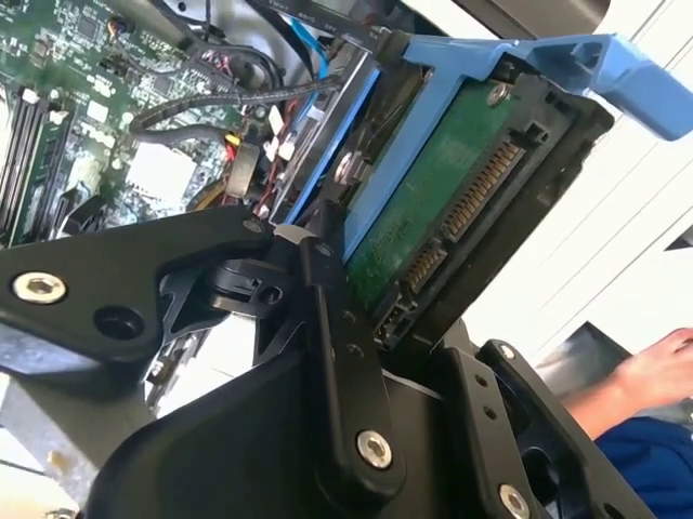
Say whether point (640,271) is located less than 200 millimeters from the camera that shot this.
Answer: no
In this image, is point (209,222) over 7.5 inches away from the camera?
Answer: no
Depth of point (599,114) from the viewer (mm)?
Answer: Its depth is about 82 millimeters.
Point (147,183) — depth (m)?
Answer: Looks like 0.356 meters.
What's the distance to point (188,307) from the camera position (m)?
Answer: Depth: 0.102 meters.
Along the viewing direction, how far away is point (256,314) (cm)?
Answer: Point (256,314) sits about 10.8 centimeters away.
